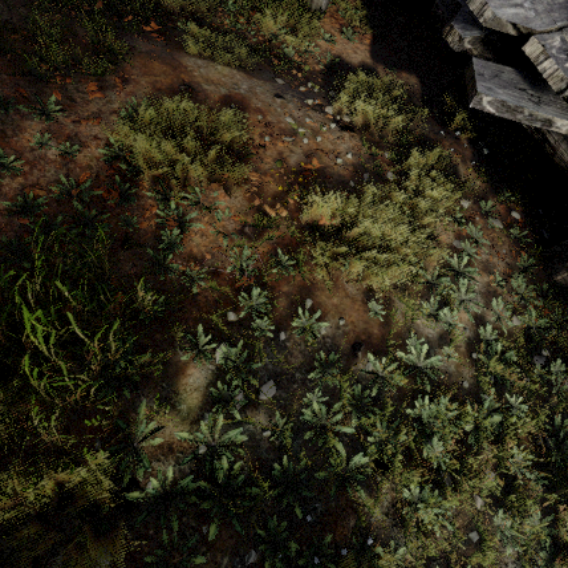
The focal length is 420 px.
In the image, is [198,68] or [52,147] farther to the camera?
[198,68]

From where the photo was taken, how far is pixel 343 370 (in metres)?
3.11

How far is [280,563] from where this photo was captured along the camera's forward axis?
8.29 ft

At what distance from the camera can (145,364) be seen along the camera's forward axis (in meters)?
2.79

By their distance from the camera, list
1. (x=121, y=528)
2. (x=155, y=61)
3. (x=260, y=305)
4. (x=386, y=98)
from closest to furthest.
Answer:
(x=121, y=528), (x=260, y=305), (x=155, y=61), (x=386, y=98)

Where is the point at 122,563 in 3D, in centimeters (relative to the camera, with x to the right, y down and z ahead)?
(-77, 136, 222)

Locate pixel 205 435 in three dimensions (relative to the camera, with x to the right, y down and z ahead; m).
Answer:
(-0.47, 0.92, 2.68)

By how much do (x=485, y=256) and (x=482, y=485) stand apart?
80.5 inches

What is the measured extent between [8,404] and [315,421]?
1.73m

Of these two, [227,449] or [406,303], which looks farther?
[406,303]

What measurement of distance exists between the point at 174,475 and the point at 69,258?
1527 mm

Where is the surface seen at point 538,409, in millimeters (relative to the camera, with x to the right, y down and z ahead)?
(2109, 1038, 3354)

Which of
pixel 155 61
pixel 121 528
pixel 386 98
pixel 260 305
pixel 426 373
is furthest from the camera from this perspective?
pixel 386 98

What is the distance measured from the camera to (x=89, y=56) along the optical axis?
12.5 ft

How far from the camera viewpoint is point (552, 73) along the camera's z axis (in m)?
2.98

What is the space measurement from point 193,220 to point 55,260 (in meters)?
0.98

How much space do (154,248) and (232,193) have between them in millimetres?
744

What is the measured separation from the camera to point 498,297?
3821 mm

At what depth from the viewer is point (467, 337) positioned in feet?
11.7

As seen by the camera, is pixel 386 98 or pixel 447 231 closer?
pixel 447 231

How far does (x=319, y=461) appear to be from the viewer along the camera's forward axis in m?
2.84

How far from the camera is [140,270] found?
303 cm

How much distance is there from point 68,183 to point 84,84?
1068mm
